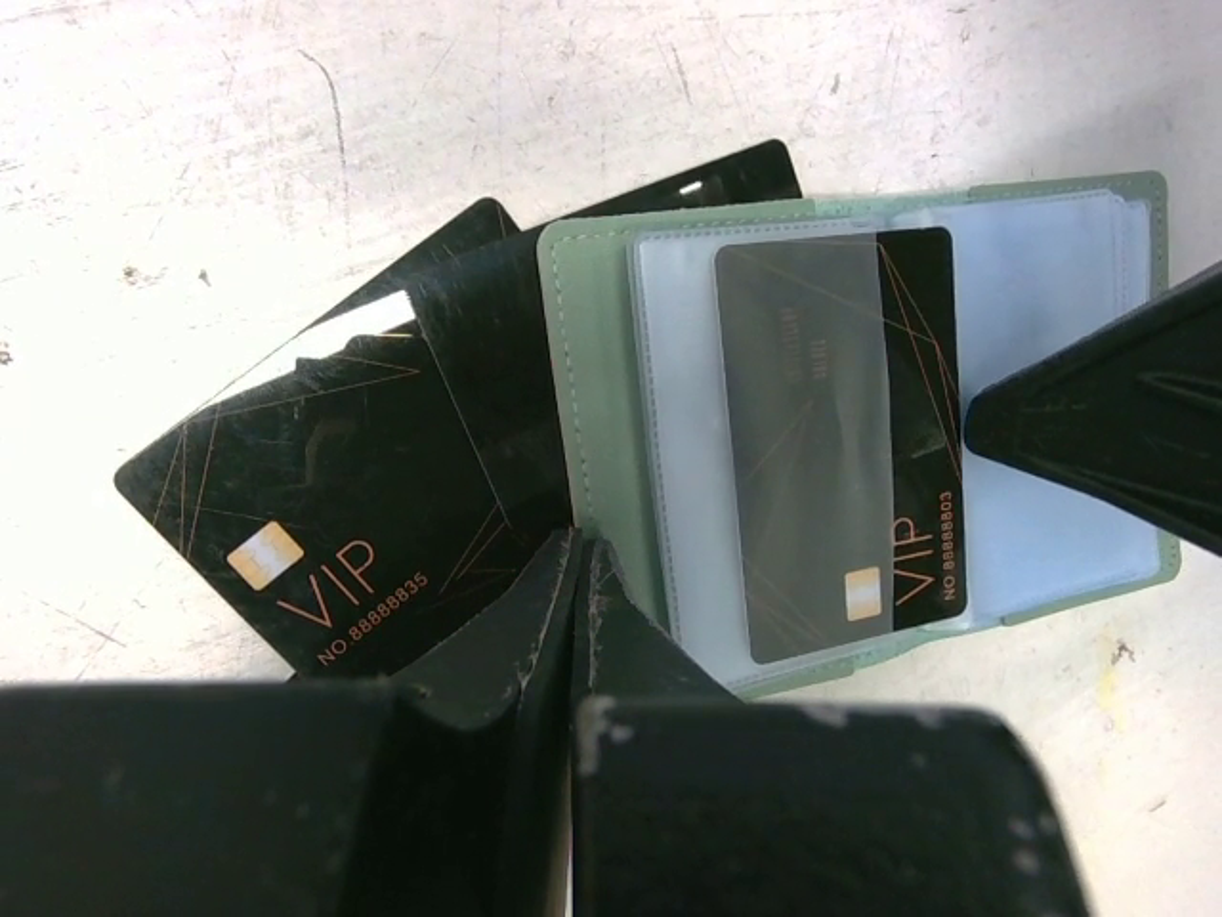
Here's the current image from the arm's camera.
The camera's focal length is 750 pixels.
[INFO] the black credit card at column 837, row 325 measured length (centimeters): 8.5
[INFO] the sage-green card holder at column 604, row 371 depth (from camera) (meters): 0.147
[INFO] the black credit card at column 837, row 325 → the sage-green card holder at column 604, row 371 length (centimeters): 4.9
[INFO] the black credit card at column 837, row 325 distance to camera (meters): 0.153
